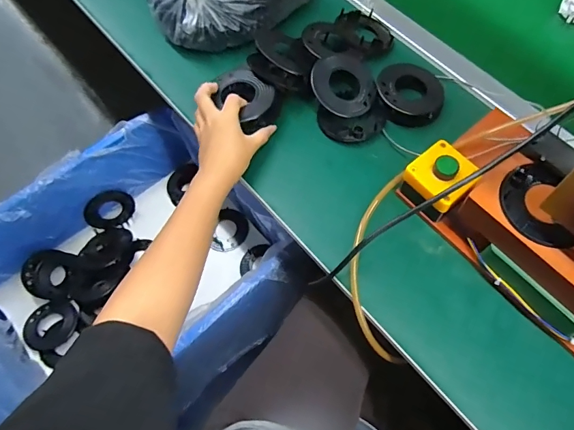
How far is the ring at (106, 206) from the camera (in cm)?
83.3
